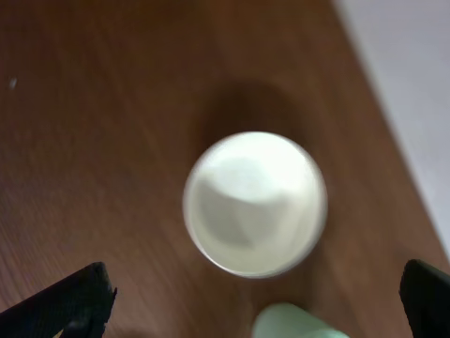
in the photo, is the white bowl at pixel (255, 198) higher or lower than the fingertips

higher

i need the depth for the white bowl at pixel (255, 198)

30.0 cm

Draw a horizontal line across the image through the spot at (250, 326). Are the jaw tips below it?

nope

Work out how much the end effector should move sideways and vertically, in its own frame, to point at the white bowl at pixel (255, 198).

left: 0.4 cm / down: 8.5 cm

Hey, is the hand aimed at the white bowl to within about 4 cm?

nope

